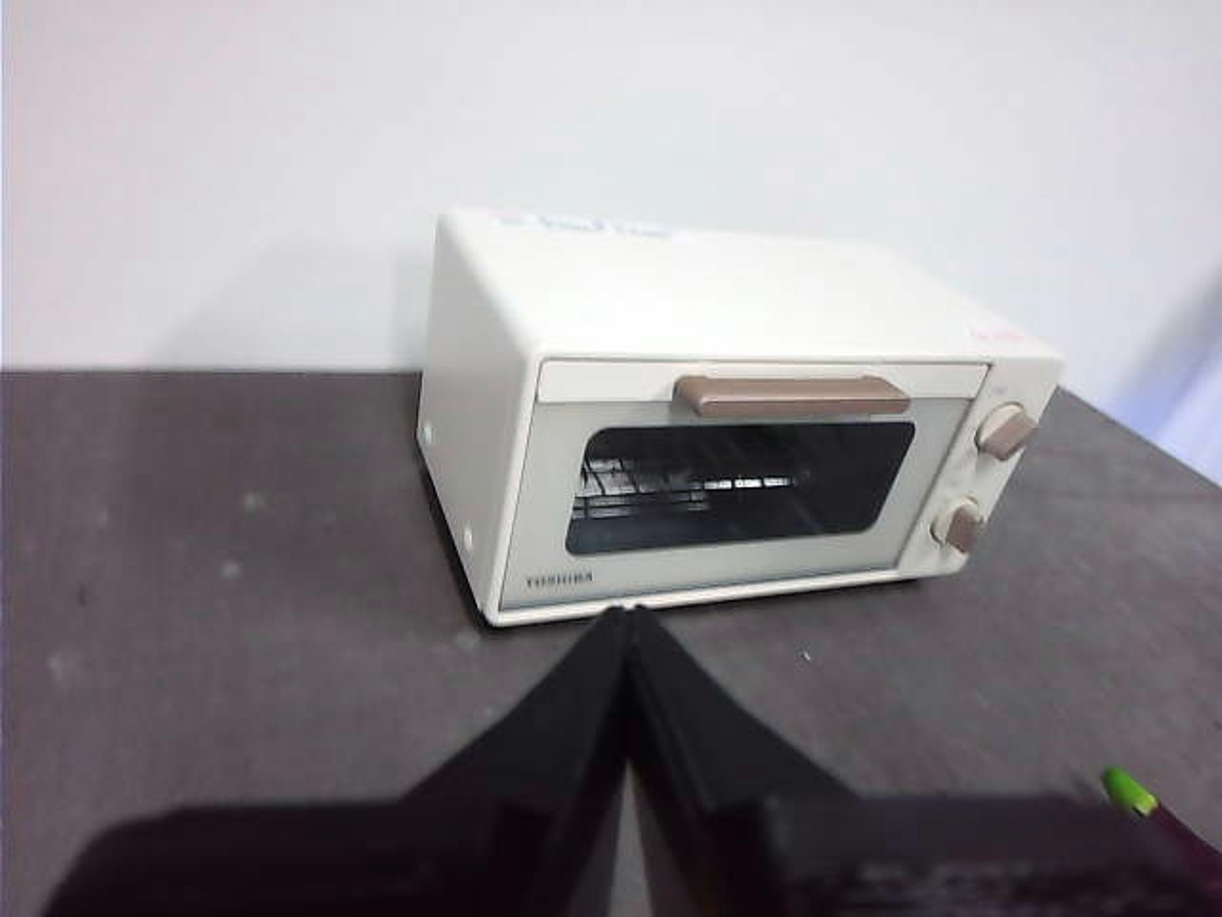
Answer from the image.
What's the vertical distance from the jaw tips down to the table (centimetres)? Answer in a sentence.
I'd estimate 29 centimetres.
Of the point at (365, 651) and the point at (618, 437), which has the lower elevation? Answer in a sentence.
The point at (365, 651) is lower.
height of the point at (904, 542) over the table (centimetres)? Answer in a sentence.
It's 6 centimetres up.
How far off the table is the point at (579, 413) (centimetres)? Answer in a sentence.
It's 17 centimetres up.
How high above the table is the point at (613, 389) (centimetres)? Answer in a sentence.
Its height is 18 centimetres.
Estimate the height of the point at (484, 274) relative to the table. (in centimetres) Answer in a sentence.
Its height is 20 centimetres.
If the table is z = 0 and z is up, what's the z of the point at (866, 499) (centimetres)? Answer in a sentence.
Its height is 10 centimetres.
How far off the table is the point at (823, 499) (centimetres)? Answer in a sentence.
It's 10 centimetres up.
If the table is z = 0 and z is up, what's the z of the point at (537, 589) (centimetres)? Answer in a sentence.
It's 5 centimetres up.
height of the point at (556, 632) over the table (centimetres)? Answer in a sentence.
It's 0 centimetres up.
